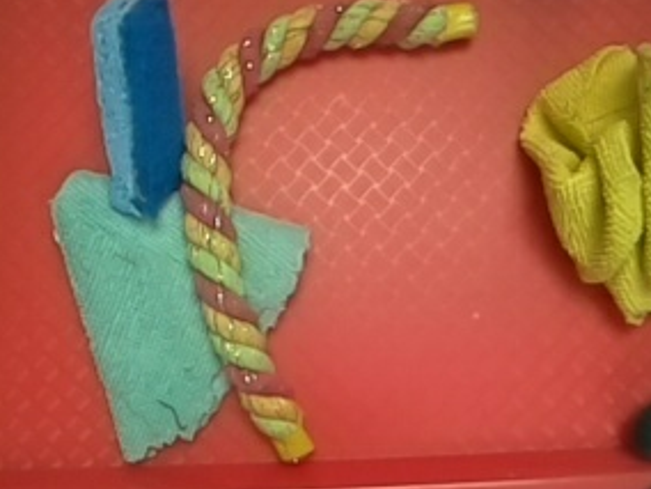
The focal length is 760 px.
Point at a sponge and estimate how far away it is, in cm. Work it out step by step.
Pixel: (138, 92)
Edge pixels: (101, 109), (183, 99)
Span in the image = sqrt((183 - 101)^2 + (109 - 99)^2) = 83 px
Actual span: about 2.9 cm
Distance from the camera = focal length * actual span / span in the image = 760 * 2.9 / 83 = 26.6 cm
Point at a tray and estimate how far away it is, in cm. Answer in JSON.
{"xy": [342, 478], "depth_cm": 27.2}
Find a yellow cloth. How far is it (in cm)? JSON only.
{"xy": [617, 182], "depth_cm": 24.3}
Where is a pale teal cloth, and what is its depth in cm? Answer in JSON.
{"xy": [147, 331], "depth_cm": 27.5}
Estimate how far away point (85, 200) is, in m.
0.276
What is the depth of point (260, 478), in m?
0.273
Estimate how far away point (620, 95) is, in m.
0.261
